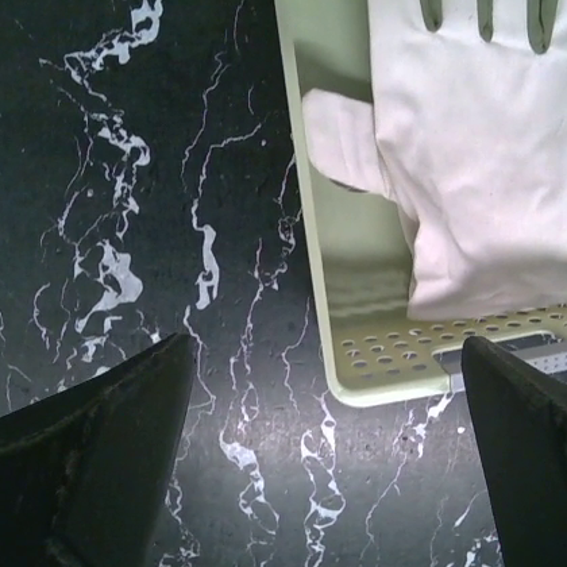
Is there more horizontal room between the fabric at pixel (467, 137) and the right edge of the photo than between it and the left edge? no
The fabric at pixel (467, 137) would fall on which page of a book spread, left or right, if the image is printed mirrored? left
